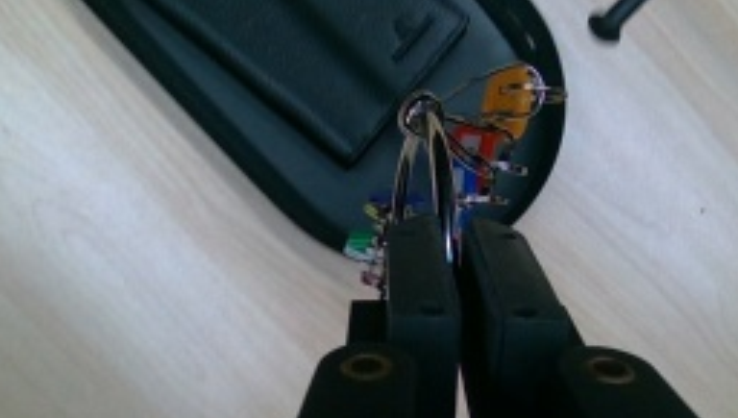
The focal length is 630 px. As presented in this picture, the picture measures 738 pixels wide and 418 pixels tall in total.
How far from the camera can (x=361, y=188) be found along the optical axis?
326 mm

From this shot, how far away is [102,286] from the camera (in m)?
0.329

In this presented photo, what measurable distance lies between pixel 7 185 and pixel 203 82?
0.373ft

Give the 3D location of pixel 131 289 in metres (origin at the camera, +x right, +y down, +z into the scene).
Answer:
(-0.123, 0.042, 0.329)

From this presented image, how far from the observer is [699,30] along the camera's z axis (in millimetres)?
326

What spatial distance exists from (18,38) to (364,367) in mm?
324

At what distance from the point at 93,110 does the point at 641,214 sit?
0.289m

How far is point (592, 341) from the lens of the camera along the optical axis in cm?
32.9

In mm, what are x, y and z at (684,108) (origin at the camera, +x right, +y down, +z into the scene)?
(168, -53, 327)

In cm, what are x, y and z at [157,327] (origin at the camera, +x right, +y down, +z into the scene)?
(-11.0, 6.2, 32.9)

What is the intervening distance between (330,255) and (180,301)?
82 mm

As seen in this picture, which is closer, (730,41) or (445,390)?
(445,390)

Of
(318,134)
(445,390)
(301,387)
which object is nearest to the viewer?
(445,390)

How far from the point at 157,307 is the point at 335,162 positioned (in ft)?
0.395

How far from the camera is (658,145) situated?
0.327m

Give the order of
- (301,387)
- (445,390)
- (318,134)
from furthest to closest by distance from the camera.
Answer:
(301,387), (318,134), (445,390)

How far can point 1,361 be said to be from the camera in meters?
0.330

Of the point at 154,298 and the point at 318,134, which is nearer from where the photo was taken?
the point at 318,134

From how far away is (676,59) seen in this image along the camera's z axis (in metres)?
0.326

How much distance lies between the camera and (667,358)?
1.082ft

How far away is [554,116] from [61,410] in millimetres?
297

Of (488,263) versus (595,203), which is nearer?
(488,263)

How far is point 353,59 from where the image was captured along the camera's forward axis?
305mm
